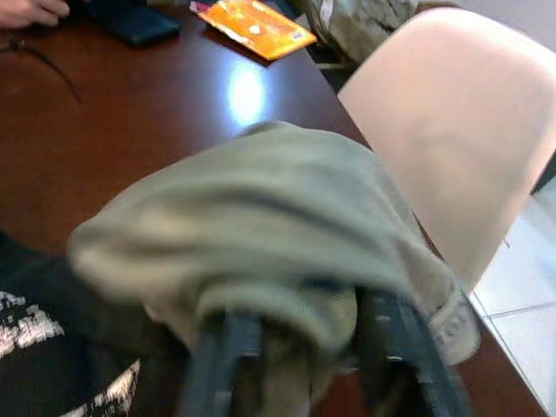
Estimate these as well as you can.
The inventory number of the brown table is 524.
Please report how much more distance separates the camera from pixel (262, 79) than from pixel (280, 380). (Unit: centimetres) Answer: 34.6 cm.
How far into the scene is the olive garment at (260, 217), counting from the camera (centimetres)? Answer: 8.8 cm.
Estimate how far from the lens pixel (377, 232) is. (Unit: centimetres) Answer: 8.9 cm.
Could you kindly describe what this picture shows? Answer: A blurry, crumpled grey-green cloth is held by dark gripper fingers over a dark brown table, with a white chair on the right, an orange packet near the top and black fabric with white markings at the lower left.
Let me know the depth of pixel (265, 23). (Unit: centimetres) Answer: 49.8 cm.
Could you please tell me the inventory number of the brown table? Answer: The inventory number of the brown table is 524.
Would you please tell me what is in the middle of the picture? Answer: It is a crumpled piece of grey-green cloth.
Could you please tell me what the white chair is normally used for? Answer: It is normally used for sitting on.
